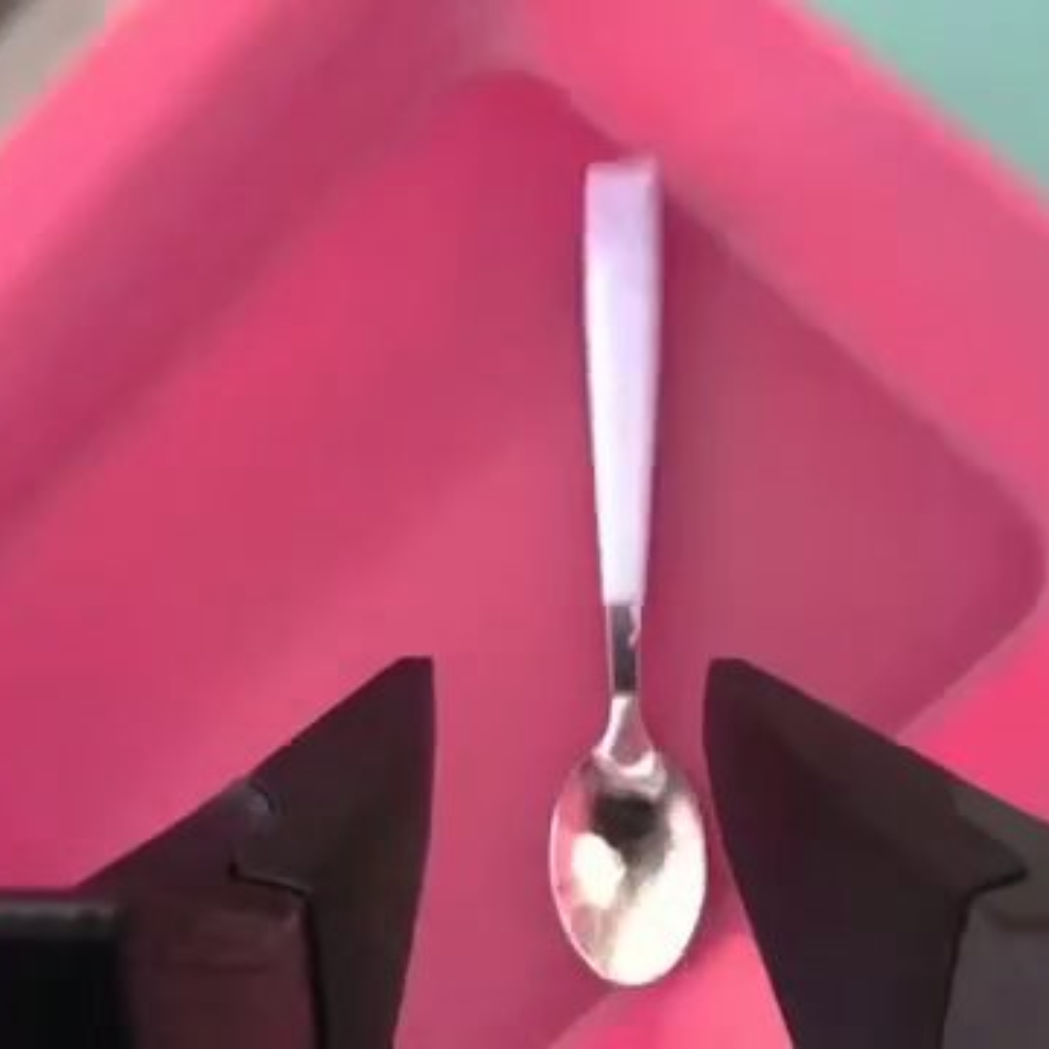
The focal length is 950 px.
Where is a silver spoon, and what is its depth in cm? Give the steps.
Position in the image: (622, 438)
Edges: (627, 161), (627, 986)
Apparent size = 986 - 161 = 825 px
Actual size ≈ 16.0 cm
Distance = focal length · actual size / apparent size = 950 · 16.0 / 825 = 18.4 cm
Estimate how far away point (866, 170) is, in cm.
14.7
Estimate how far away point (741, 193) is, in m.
0.178
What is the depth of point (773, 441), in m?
0.189
